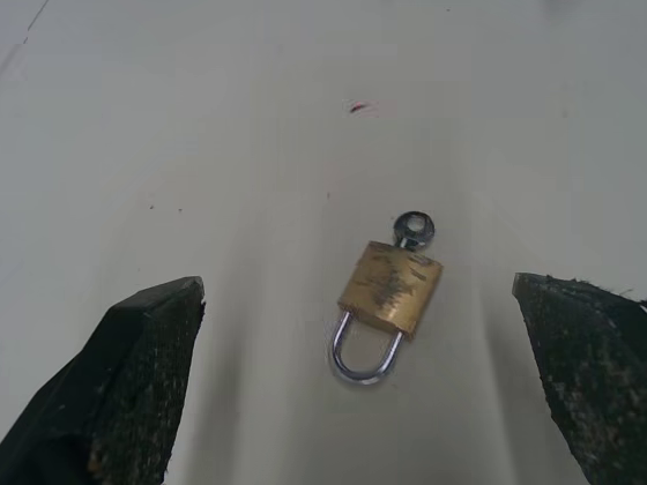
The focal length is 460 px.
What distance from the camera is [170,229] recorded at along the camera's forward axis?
0.545 ft

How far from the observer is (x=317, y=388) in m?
0.126

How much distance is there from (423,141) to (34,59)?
0.742ft

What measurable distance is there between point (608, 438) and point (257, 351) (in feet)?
0.305

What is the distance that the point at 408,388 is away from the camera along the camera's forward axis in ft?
0.394

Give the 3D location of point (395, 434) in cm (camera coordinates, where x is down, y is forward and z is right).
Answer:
(4.9, 11.5, 1.9)

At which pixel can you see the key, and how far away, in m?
[413,229], 0.142 m

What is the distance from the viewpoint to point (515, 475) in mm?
104

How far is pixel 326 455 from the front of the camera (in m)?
0.117

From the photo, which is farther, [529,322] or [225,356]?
[225,356]

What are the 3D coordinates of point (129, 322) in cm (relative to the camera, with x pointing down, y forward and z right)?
(1.3, 7.3, -3.1)

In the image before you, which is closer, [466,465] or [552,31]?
[466,465]

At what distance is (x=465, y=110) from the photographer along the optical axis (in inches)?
6.29

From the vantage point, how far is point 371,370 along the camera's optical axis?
0.408ft

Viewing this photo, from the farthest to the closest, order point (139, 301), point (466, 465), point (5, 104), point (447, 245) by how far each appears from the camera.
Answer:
point (5, 104), point (447, 245), point (466, 465), point (139, 301)

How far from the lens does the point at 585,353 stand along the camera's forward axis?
7.5 cm

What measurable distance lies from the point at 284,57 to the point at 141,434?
169mm
